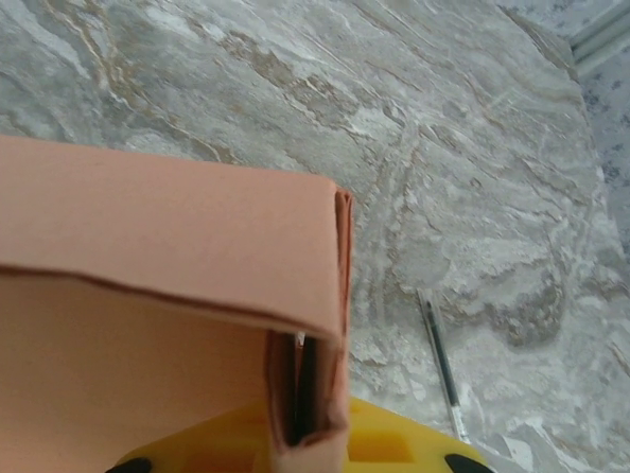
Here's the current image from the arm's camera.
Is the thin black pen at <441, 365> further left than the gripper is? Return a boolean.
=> False
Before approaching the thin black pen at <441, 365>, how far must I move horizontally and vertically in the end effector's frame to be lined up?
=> Right by 0.114 m / down by 0.138 m
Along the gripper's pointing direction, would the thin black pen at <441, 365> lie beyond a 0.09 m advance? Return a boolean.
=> True
